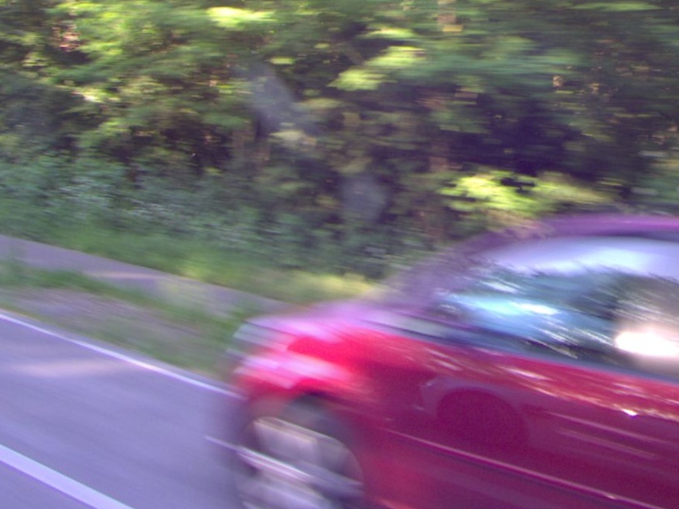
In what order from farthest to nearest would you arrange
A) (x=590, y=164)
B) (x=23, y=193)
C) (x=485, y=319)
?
(x=23, y=193) → (x=590, y=164) → (x=485, y=319)

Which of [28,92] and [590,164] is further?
[28,92]

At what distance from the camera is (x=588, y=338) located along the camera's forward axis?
4.27 m

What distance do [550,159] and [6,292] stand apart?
8.41m

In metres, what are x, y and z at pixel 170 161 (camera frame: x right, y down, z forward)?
(-3.43, -1.90, 17.18)

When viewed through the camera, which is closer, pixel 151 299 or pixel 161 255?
pixel 151 299

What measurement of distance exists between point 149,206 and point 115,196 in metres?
0.60

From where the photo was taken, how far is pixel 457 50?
426 inches

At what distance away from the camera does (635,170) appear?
12.3 meters

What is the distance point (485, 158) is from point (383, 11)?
6.01m

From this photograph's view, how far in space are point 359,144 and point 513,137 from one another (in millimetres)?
2797

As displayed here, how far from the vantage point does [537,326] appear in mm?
3270

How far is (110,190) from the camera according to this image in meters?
15.2

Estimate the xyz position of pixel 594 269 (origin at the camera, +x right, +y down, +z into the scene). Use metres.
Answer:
(1.26, 0.08, 3.77)

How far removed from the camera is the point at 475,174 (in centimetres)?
1274

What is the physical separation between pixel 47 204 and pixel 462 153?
7.75 metres

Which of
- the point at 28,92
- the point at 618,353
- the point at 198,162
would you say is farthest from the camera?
the point at 198,162

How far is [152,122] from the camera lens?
58.9 feet

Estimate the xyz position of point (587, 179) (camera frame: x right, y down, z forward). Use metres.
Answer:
(4.14, -1.19, 12.72)

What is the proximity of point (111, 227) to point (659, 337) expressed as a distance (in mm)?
12982

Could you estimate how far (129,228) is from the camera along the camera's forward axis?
572 inches

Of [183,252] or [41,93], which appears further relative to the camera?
[41,93]

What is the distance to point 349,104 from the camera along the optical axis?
1394 centimetres
